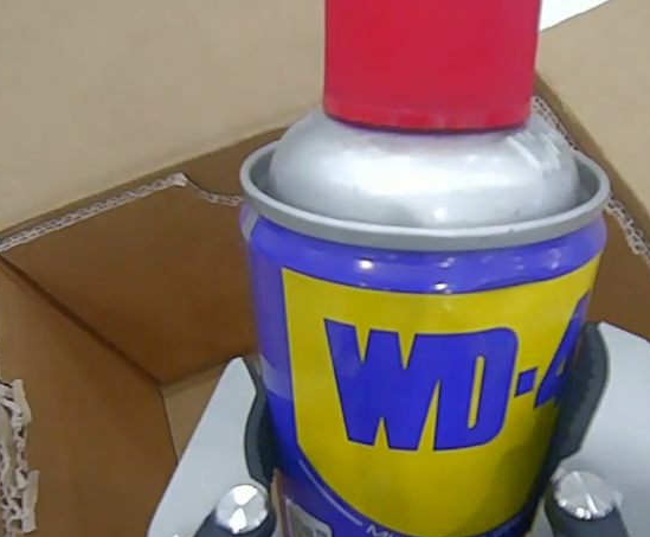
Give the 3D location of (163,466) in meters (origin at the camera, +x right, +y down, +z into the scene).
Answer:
(-0.090, 0.108, 0.309)

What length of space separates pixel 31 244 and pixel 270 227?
0.615ft

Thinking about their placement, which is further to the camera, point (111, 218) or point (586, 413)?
point (111, 218)

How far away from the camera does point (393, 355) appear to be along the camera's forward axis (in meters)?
0.084

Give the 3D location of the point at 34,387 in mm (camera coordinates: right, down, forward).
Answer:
(-113, 46, 225)

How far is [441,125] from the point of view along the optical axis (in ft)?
0.278

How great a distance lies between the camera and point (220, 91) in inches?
9.48

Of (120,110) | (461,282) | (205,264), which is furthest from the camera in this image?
(205,264)

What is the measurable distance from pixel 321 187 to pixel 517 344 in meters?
0.038

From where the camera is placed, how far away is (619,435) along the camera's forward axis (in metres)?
0.082

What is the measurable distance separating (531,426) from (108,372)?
24.8cm

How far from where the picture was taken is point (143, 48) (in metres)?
0.244

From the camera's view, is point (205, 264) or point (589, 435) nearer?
point (589, 435)

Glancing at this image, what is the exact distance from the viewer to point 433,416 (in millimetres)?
88

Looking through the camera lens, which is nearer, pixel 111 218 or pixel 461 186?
pixel 461 186

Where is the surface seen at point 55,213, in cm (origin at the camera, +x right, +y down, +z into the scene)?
(-10.5, -2.0, 23.8)

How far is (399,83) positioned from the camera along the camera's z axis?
8.4 centimetres

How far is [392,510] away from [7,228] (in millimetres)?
204

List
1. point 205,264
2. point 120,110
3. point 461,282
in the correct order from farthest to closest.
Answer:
point 205,264, point 120,110, point 461,282

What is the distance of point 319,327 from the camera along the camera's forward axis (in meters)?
0.087

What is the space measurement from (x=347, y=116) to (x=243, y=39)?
0.561 ft

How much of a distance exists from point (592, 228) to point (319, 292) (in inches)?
1.79

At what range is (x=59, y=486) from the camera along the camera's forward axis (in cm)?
21.1
